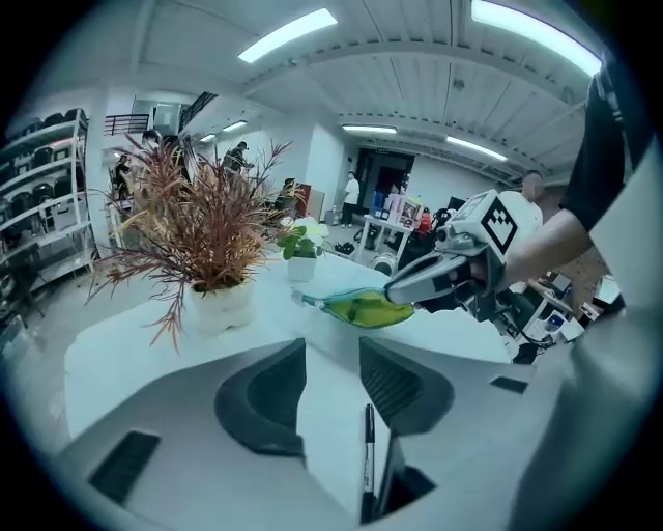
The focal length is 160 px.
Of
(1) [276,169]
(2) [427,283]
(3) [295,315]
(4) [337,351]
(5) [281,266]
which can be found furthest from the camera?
(1) [276,169]

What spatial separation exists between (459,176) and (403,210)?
11.158 ft

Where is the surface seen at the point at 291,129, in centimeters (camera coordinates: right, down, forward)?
(-85.2, -288.7, 266.1)

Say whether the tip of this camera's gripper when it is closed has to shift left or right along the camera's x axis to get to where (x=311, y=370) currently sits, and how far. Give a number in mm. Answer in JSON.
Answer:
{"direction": "left", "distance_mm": 36}

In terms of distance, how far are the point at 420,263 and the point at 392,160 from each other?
188.73 inches

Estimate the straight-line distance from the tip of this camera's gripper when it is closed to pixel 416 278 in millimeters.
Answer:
116

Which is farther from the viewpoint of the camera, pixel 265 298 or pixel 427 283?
pixel 265 298

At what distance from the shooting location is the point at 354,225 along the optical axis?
418.7 cm

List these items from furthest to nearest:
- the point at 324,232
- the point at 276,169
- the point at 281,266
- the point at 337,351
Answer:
the point at 276,169 > the point at 281,266 > the point at 324,232 > the point at 337,351

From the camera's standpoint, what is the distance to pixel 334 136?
3040 millimetres

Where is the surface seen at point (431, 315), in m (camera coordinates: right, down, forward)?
(0.246, 0.127, 0.337)

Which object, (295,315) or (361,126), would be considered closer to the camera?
(295,315)

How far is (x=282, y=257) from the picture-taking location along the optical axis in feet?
1.488

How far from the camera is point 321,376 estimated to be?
0.182 metres

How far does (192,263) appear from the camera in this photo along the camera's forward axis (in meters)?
0.133

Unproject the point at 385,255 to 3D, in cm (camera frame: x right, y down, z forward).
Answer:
(58.0, -9.4, 161.7)

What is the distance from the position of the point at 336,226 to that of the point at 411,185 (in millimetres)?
2401

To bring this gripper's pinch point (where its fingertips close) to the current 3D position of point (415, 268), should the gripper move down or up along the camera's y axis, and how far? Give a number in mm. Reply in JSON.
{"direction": "up", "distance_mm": 48}

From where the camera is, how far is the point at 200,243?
125mm

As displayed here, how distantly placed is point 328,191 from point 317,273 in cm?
376.2

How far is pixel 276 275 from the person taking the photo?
1.209 feet

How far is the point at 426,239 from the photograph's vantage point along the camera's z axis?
184.1 cm

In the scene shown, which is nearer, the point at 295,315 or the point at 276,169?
the point at 295,315

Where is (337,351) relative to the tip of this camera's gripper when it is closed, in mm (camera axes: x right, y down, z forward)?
(1, 81, 113)

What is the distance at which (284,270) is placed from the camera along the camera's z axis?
39.9cm

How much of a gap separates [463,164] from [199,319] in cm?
515.7

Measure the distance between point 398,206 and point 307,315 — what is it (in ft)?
5.637
